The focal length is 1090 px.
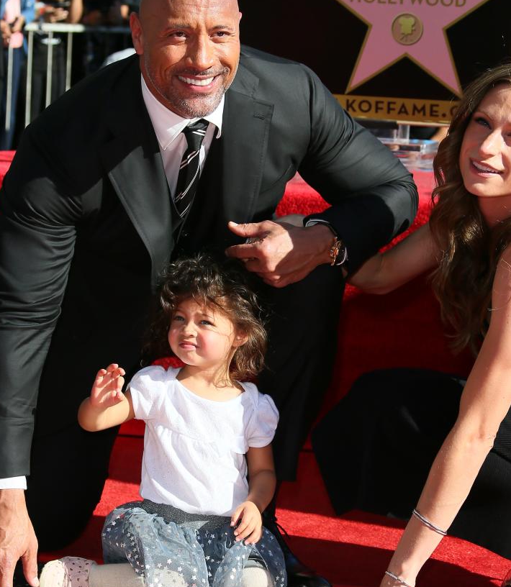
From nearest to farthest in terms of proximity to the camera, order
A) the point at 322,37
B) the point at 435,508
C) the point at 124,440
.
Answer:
the point at 435,508
the point at 124,440
the point at 322,37

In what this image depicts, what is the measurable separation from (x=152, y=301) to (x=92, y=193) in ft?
0.96

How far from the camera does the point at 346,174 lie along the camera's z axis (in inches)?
103

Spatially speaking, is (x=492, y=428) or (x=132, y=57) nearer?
(x=492, y=428)

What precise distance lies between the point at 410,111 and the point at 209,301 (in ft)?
6.38

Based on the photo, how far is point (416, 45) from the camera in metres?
3.93

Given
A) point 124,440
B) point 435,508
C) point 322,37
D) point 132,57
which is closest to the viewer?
point 435,508

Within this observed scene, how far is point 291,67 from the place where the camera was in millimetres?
2573

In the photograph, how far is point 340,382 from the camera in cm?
327

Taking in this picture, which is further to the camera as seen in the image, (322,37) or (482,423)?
(322,37)

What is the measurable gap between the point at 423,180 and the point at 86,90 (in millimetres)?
1469

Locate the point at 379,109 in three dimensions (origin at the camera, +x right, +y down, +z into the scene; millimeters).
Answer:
(460, -681, 4034)

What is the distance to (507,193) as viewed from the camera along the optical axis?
2266 mm

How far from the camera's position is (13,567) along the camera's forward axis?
212 centimetres

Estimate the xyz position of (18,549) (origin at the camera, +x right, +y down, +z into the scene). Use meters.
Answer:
(-0.46, 0.50, 2.13)

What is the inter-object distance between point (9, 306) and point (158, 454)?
446mm

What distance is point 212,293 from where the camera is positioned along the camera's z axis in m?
2.30

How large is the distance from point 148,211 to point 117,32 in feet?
18.1

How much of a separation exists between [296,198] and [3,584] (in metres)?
1.46

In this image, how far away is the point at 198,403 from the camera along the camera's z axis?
2.33 m

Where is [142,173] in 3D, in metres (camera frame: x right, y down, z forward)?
(-0.24, -0.26, 2.34)

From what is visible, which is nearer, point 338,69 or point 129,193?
point 129,193

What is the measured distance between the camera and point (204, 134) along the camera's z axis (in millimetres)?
2377
